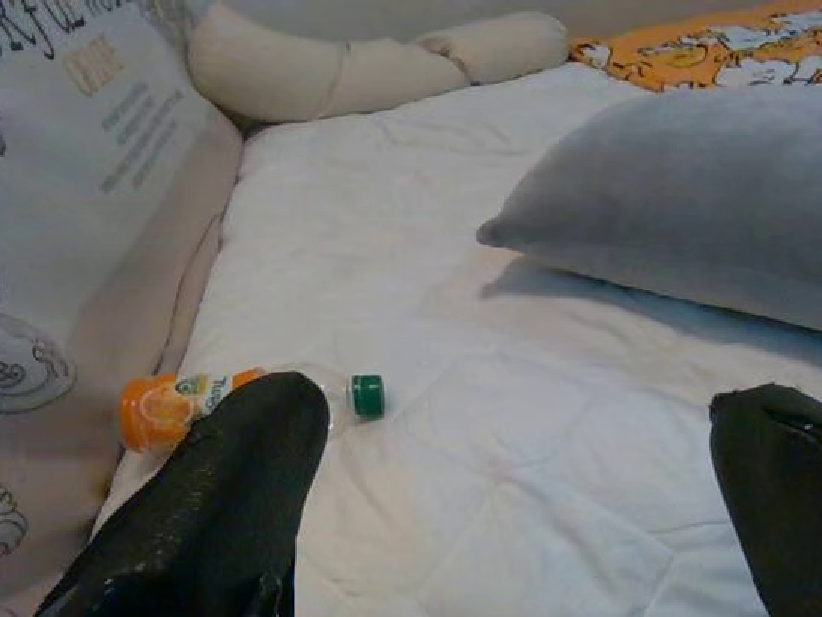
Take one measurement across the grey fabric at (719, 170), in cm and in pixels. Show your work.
Physical size ≈ 16.0 cm
Endpoints: (711, 305), (724, 90)
Apparent size = √((724 - 711)² + (305 - 90)²) = 215 px
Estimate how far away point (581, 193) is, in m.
0.479
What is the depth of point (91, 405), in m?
0.441
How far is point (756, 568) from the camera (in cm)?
8.6
